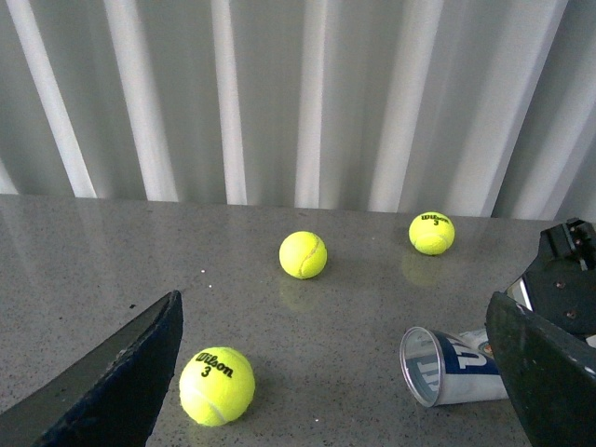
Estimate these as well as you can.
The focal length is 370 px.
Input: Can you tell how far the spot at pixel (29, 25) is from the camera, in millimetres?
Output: Roughly 541 mm.
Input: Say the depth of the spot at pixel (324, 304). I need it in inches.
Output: Roughly 19 in.
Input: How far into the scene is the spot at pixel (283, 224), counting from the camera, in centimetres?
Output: Roughly 67 cm.
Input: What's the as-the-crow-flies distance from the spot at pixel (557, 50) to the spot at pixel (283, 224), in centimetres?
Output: Roughly 52 cm.
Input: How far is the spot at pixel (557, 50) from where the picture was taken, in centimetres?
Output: Roughly 58 cm.
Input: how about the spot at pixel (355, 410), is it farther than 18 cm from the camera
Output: Yes.
